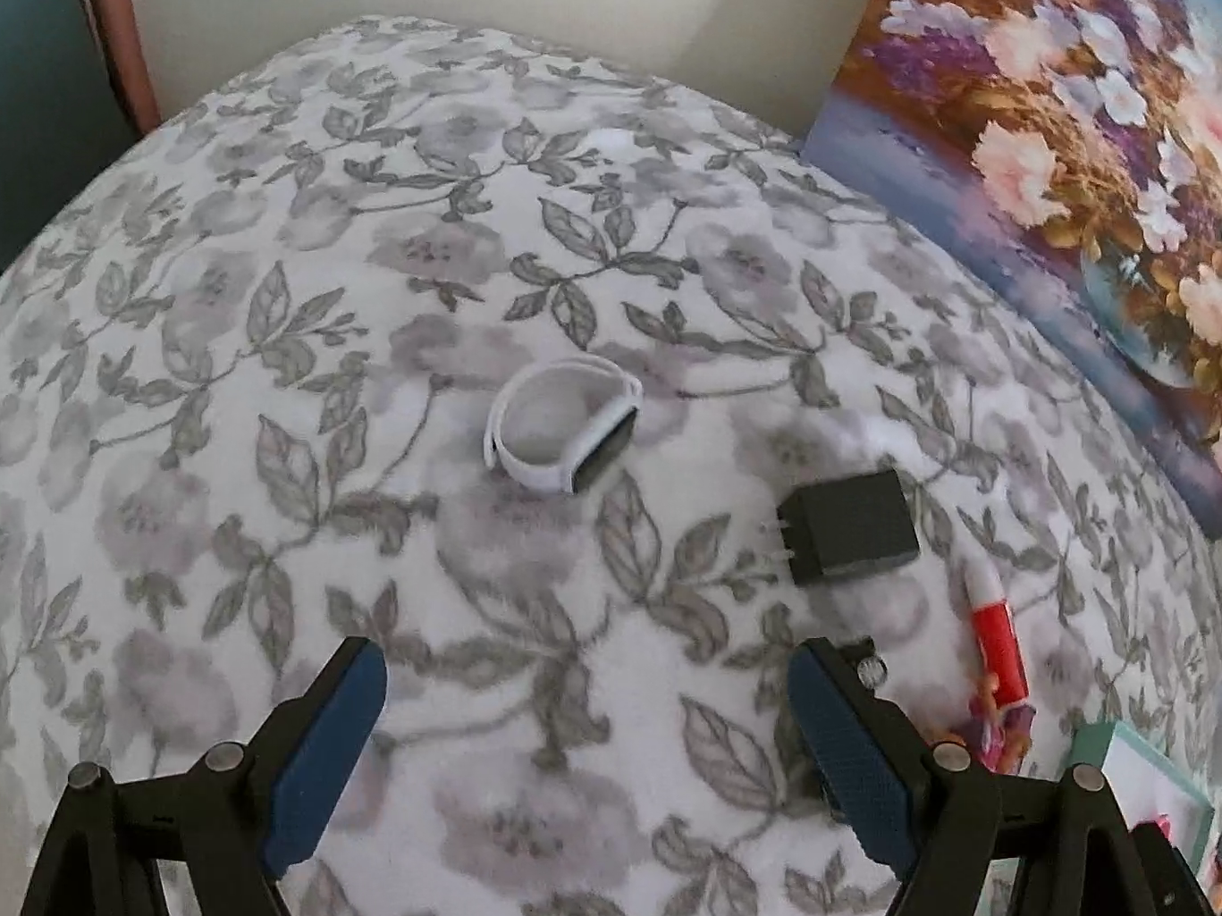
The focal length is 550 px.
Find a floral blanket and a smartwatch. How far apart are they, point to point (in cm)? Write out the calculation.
Floral blanket: pixel (195, 450), depth ≈ 20.6 cm
Smartwatch: pixel (533, 442), depth ≈ 22.3 cm
Gap across the image ≈ 15.7 cm
Depth gap = 22.3 − 20.6 = 1.7 cm
Total distance = √(gap across the image² + depth gap²) = √(15.7² + 1.7²) = 15.8 cm
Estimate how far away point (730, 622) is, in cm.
20.8
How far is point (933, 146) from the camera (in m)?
0.28
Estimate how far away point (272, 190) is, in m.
0.27
